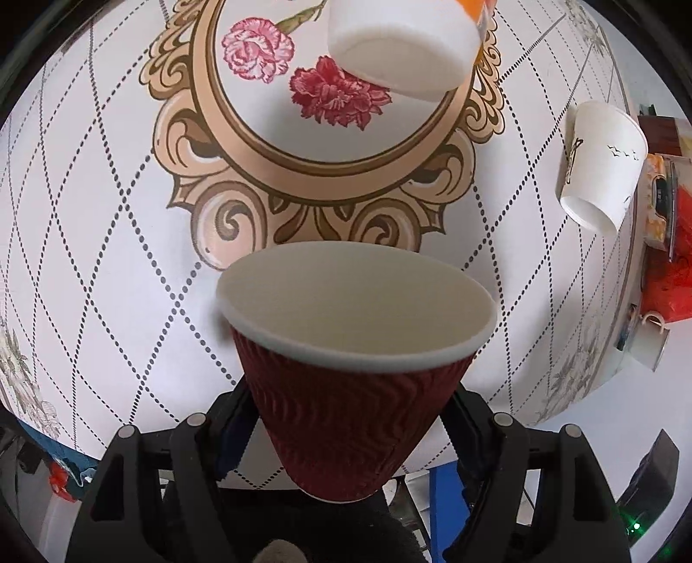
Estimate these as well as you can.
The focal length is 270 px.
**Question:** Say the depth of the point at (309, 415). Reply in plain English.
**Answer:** Depth: 6.8 cm.

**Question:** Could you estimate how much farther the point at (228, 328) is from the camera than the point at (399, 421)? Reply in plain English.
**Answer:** Roughly 5.8 cm.

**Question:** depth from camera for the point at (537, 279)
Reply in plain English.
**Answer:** Roughly 16.7 cm.

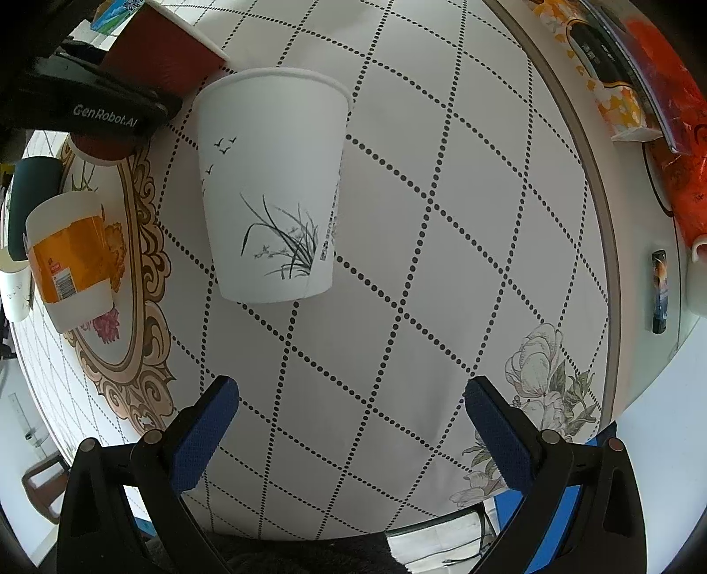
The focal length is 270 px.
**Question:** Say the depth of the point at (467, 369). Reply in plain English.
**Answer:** Depth: 14.7 cm.

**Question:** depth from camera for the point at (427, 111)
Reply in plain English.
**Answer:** Roughly 11.8 cm.

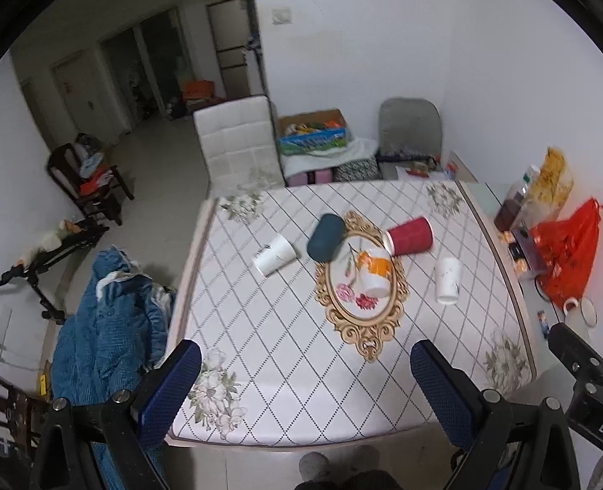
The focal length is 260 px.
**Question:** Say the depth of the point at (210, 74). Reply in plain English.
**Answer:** Depth: 310.5 cm.

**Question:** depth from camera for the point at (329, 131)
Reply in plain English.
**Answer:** Roughly 117.5 cm.

